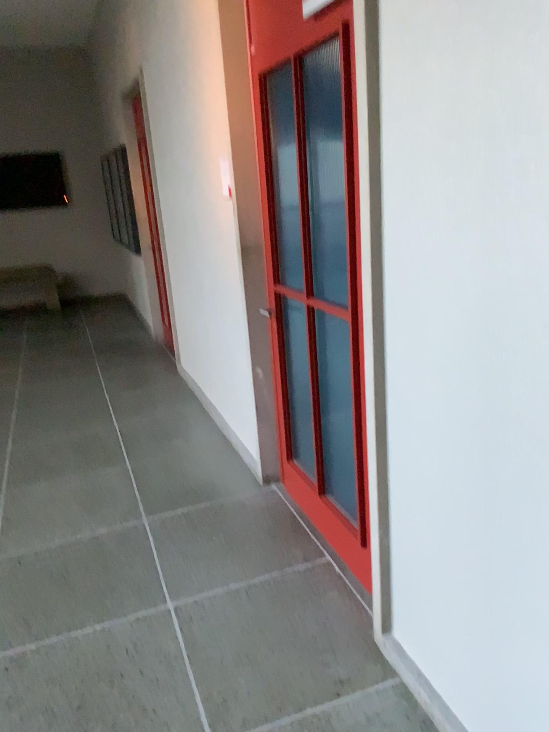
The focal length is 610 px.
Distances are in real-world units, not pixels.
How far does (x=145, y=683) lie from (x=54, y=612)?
576 mm

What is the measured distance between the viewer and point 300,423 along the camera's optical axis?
275cm

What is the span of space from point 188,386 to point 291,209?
240 centimetres

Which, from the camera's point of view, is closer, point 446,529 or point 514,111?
point 514,111

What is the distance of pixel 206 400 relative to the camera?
4.34 meters

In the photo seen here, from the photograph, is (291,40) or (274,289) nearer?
(291,40)

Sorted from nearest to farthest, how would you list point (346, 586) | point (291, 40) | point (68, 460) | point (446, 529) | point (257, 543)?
point (446, 529) → point (291, 40) → point (346, 586) → point (257, 543) → point (68, 460)

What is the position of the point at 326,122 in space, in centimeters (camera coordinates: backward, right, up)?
(-349, 30, 136)

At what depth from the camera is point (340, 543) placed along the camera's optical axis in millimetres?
2258

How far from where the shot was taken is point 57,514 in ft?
9.96

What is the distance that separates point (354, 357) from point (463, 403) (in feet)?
1.55

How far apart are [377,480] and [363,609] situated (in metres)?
0.58

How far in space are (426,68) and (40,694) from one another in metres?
2.16

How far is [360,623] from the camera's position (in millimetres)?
2160

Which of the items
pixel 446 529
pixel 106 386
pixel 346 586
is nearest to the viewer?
pixel 446 529

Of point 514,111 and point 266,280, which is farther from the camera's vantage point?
point 266,280

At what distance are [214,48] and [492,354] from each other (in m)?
2.30

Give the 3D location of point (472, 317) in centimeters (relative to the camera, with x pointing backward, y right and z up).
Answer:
(-136, 45, 9)

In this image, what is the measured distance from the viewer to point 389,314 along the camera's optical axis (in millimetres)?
1715

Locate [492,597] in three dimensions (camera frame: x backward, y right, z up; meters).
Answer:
(-1.47, 0.53, -0.58)

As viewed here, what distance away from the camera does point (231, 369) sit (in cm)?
340

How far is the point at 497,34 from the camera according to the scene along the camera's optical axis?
1.14 meters

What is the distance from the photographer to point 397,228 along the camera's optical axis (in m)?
1.59
